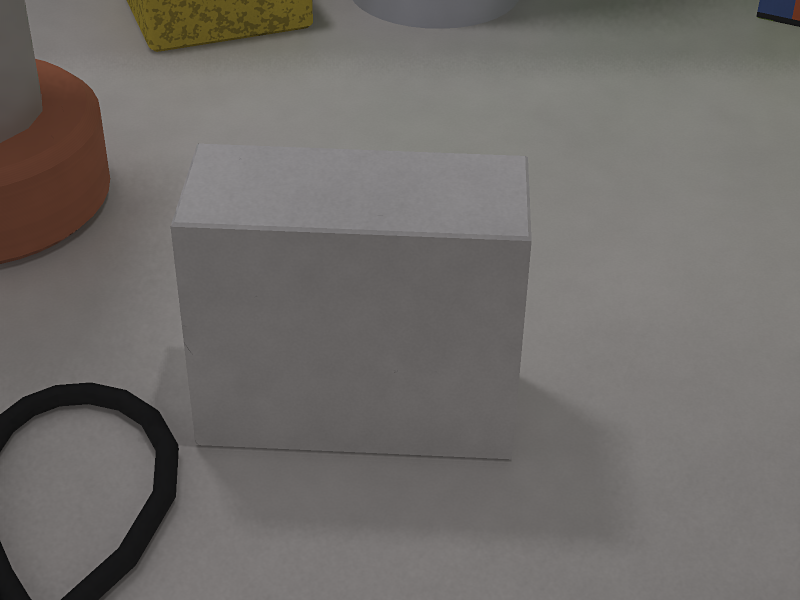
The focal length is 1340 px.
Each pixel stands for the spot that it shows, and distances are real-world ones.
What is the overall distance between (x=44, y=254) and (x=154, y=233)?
0.04 m

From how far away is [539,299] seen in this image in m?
0.42

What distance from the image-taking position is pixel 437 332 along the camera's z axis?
338 mm

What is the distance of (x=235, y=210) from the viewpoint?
32.6 cm

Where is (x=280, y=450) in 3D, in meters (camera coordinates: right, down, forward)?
(-0.033, 0.041, 0.367)

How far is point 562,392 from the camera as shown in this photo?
387 millimetres

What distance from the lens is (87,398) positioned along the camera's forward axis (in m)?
0.38

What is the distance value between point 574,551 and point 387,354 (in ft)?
0.23

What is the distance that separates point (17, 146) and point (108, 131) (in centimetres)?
7.7

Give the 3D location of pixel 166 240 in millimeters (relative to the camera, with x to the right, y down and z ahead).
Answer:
(-77, -20, 443)

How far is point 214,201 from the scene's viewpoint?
0.33 meters

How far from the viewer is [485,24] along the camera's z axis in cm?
56.7

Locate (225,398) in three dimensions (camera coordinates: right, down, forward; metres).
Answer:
(-0.046, 0.026, 0.355)

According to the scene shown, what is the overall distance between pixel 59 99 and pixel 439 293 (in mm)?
180

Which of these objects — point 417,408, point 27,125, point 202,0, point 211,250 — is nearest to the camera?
point 211,250

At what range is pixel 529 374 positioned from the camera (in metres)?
0.39

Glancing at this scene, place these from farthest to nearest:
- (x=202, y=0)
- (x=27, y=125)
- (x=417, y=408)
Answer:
(x=202, y=0), (x=27, y=125), (x=417, y=408)

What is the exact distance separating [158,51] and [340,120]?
0.09m

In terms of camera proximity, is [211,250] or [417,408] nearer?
[211,250]

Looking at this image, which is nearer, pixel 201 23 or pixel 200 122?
pixel 200 122

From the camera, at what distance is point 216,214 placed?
32.4cm

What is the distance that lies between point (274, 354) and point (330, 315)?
0.79 inches

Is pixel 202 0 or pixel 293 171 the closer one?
pixel 293 171
